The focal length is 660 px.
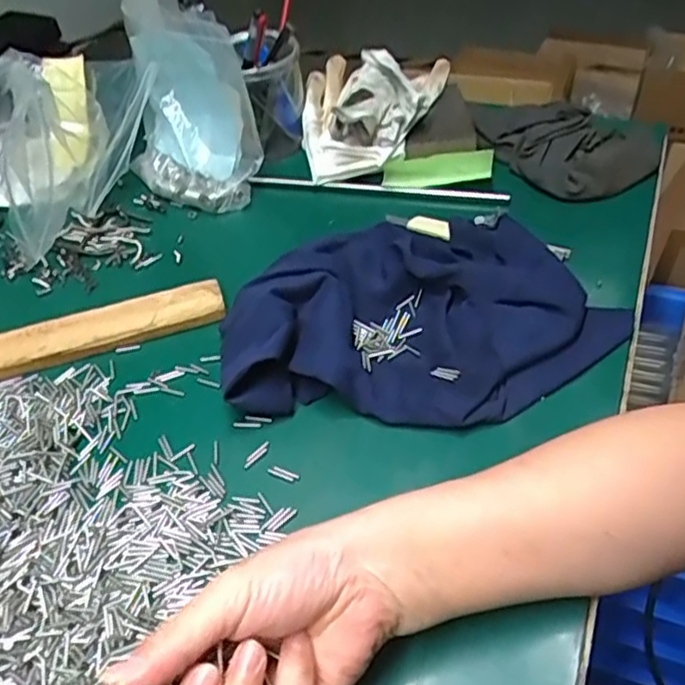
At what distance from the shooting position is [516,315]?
0.435 metres

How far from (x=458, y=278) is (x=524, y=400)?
96 millimetres

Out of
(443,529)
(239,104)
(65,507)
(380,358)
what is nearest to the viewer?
(443,529)

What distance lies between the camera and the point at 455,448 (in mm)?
399

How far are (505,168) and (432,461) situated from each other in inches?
12.48

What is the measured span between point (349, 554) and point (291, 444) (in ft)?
0.433

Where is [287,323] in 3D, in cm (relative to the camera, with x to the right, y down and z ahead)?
(-3.4, -1.2, 41.4)

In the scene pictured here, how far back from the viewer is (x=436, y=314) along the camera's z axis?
17.80 inches

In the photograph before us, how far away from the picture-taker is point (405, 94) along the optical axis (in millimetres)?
595

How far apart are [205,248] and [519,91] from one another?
690mm

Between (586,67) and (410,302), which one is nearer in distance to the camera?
(410,302)

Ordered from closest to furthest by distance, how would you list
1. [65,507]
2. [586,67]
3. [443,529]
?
[443,529] → [65,507] → [586,67]

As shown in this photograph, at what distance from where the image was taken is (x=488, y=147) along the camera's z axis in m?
0.580

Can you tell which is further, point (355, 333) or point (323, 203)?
point (323, 203)

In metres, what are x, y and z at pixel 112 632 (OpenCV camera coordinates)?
(-0.115, 0.145, 0.328)

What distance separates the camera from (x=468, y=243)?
508 millimetres

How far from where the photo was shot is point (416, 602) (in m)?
0.290

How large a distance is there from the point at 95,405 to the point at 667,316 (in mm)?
652

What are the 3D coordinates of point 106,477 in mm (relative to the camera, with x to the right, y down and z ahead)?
(-145, 83, 404)

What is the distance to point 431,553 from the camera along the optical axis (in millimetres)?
295

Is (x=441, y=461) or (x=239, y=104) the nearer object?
(x=441, y=461)

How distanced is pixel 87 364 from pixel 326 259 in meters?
0.186

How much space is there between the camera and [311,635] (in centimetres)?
28.0
